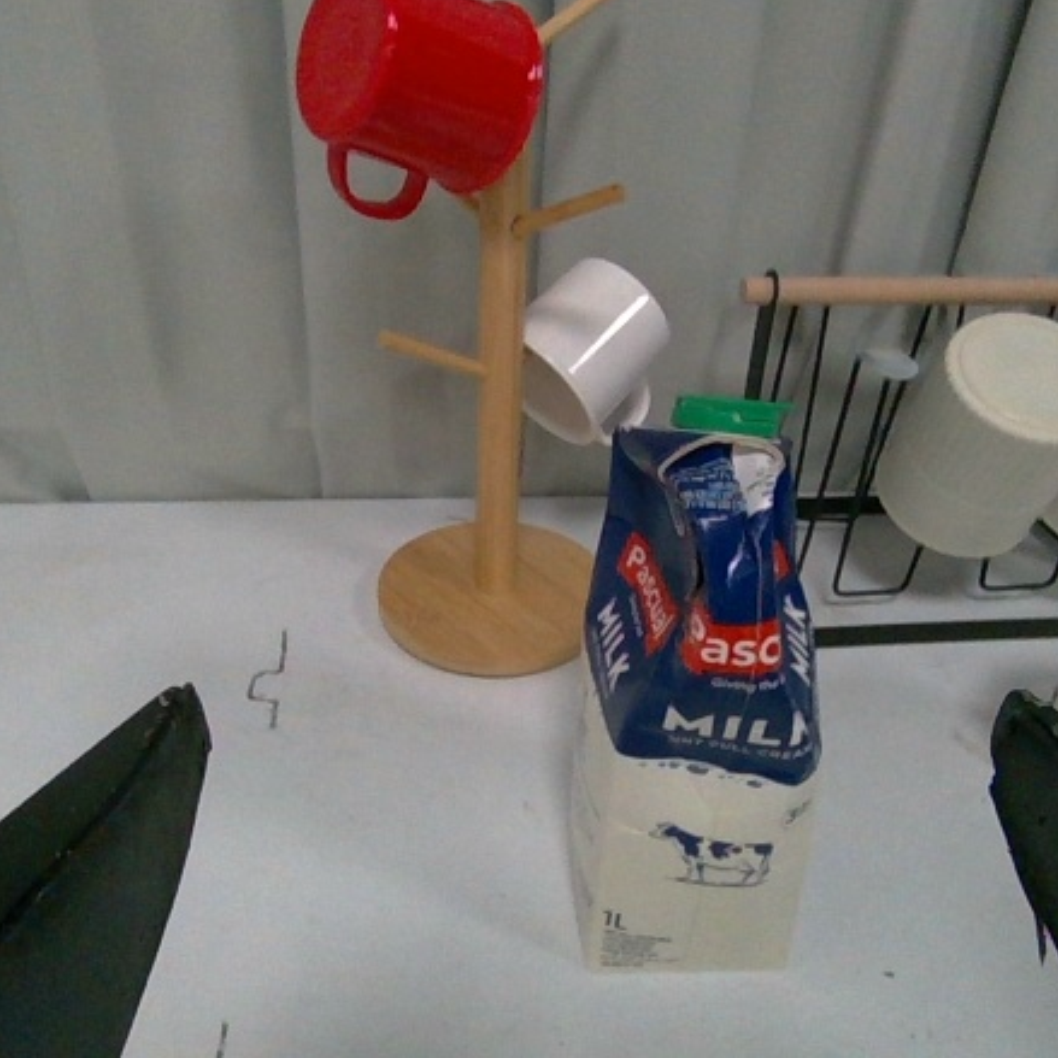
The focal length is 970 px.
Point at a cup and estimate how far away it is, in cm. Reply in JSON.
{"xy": [415, 71], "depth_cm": 32.7}
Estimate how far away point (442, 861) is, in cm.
38.2
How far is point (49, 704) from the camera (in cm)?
45.5
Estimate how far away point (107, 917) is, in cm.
8.0
